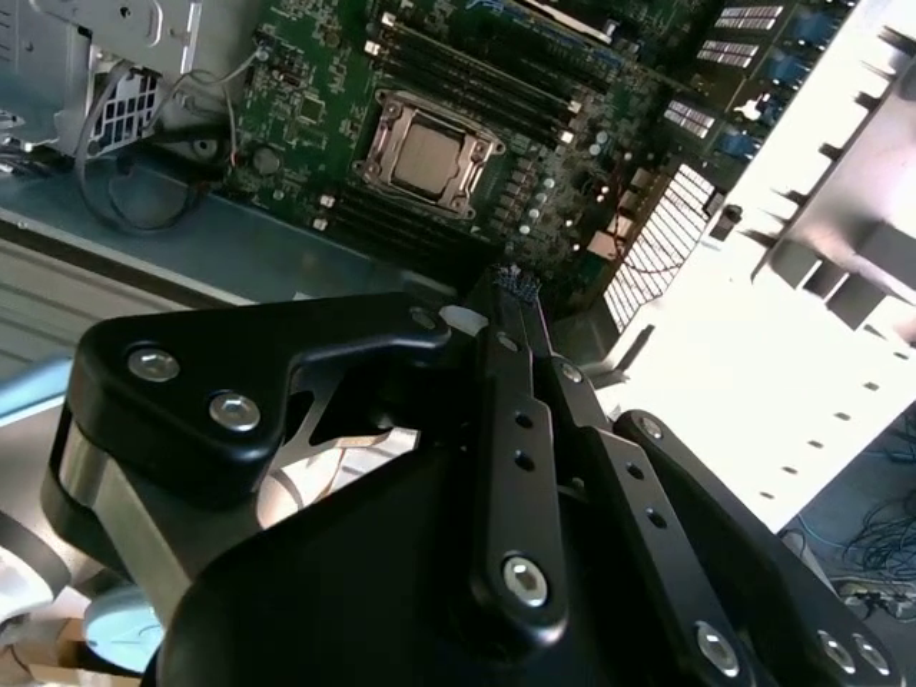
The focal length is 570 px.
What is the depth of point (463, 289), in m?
0.48
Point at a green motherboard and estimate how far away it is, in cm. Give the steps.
Pixel: (450, 136)
Edges: (241, 144), (664, 144)
Apparent size = 664 - 241 = 423 px
Actual size ≈ 31.8 cm
Distance = focal length * actual size / apparent size = 570 * 31.8 / 423 = 42.9 cm
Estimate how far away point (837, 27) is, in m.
0.25
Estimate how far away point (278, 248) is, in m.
0.42
